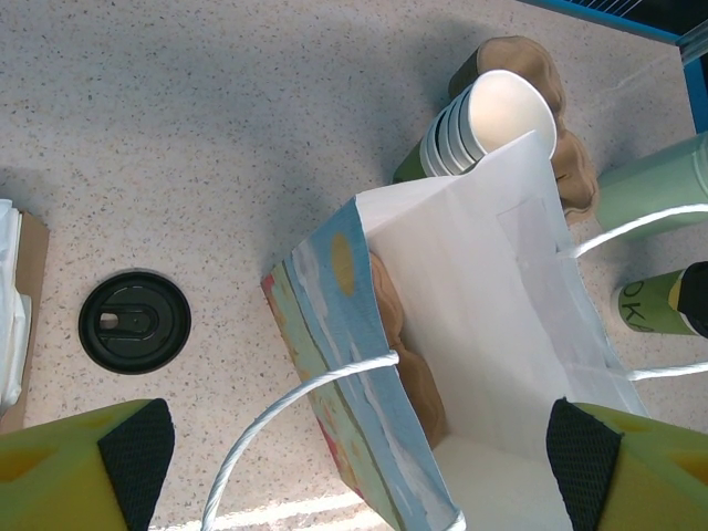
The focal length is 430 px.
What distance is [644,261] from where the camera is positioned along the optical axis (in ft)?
2.017

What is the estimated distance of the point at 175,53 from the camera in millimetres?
436

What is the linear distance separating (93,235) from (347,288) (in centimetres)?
29.2

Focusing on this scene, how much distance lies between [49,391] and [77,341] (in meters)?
0.043

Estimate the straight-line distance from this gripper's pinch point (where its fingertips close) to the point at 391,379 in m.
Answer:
0.088

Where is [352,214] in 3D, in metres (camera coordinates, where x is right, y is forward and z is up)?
(-0.001, 0.181, 0.021)

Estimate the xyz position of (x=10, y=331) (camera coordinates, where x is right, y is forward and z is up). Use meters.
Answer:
(-0.246, 0.305, -0.048)

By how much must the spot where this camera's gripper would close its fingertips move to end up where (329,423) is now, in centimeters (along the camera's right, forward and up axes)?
(-2.2, 27.2, -10.0)

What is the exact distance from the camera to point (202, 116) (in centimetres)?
43.4

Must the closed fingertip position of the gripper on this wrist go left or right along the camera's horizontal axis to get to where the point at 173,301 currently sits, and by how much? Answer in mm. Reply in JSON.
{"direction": "left", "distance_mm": 162}

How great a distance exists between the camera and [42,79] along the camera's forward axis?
0.390 m

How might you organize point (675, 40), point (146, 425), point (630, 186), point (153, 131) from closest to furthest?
point (146, 425) → point (153, 131) → point (630, 186) → point (675, 40)

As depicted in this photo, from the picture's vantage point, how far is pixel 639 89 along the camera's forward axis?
2.255ft

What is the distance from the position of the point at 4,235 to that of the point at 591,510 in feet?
1.245

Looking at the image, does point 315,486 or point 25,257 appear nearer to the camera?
point 25,257

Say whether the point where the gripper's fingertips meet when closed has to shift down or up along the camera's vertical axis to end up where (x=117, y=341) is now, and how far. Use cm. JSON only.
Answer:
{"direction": "down", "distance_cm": 3.0}

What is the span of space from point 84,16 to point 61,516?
49.8 centimetres

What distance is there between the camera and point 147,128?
413 mm

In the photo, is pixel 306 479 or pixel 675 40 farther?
pixel 675 40

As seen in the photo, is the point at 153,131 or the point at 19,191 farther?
the point at 153,131

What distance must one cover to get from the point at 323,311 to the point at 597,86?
0.635 metres

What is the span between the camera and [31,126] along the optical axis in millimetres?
379

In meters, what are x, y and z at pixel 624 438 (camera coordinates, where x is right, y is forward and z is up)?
(0.045, 0.070, -0.029)

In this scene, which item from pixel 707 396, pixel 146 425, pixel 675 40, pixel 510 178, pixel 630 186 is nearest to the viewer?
pixel 146 425

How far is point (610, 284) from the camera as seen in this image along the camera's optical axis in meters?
0.584

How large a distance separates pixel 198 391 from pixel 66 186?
21.7 centimetres

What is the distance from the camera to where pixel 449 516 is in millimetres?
168
